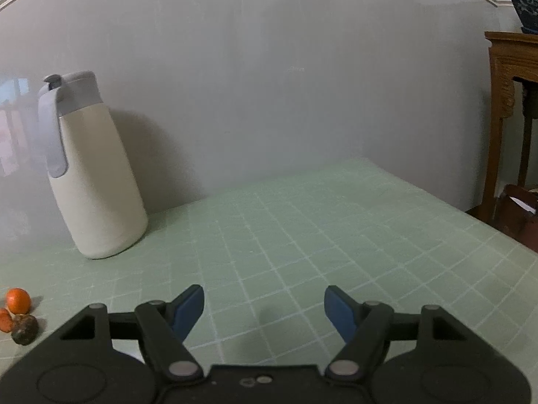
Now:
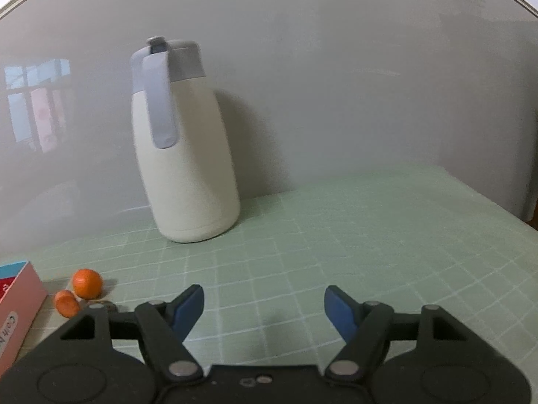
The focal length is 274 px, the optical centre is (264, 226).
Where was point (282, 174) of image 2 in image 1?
[192, 184]
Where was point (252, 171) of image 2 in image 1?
[163, 184]
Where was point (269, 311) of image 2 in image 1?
hidden
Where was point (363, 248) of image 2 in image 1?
[250, 252]
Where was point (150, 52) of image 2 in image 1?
[49, 88]
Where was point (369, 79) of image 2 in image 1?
[274, 78]
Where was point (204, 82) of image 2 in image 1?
[101, 107]
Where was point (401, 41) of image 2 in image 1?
[310, 34]
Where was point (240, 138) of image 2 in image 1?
[148, 153]
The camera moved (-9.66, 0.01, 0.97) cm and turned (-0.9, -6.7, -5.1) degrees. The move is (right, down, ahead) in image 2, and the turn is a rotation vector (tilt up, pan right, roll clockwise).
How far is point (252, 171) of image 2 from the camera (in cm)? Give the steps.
In image 1: (163, 184)
Lens distortion: too large to triangulate
Depth ~ 46.2 cm
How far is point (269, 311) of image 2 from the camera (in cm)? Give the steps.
In image 1: hidden, so can't triangulate
Depth ~ 24.0 cm
